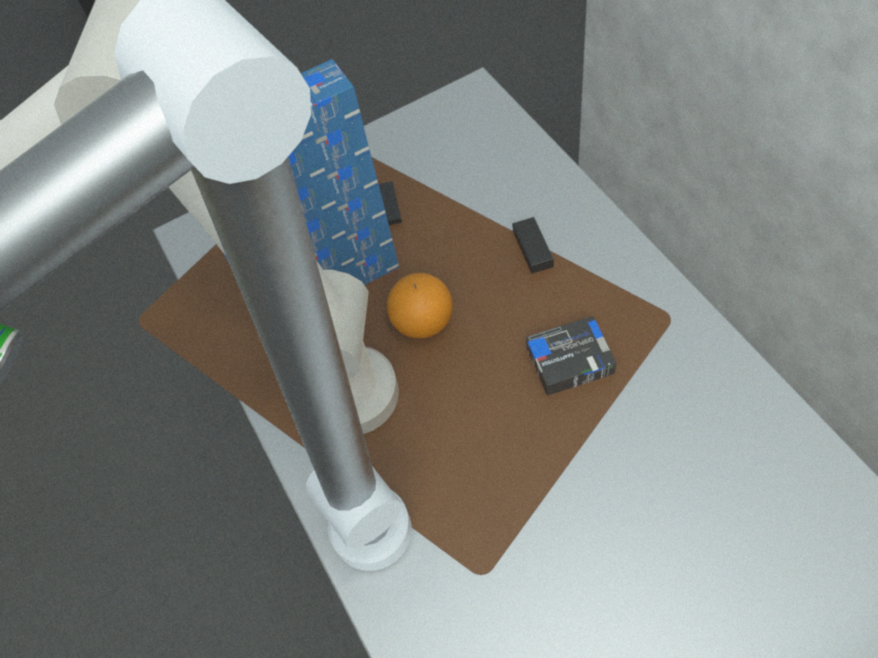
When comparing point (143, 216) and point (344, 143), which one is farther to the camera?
point (143, 216)

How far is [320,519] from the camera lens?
951mm

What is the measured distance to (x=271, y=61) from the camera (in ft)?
1.243

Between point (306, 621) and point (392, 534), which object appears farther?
point (306, 621)

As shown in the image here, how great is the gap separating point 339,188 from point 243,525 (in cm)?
117.3

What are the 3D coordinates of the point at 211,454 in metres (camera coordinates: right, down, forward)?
(-0.550, 0.304, 2.004)

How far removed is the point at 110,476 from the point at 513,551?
140.7 cm

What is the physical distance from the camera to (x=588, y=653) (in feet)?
2.772

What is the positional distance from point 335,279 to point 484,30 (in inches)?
81.56

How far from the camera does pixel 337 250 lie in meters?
1.036

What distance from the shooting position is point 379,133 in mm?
1267

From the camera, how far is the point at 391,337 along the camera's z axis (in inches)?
42.11

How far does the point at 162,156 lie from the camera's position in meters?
0.395

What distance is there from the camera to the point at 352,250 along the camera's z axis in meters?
1.051

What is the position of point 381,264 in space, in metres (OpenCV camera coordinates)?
(-0.077, -0.086, 1.102)

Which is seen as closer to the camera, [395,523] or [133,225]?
[395,523]

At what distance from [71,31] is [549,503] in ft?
9.089
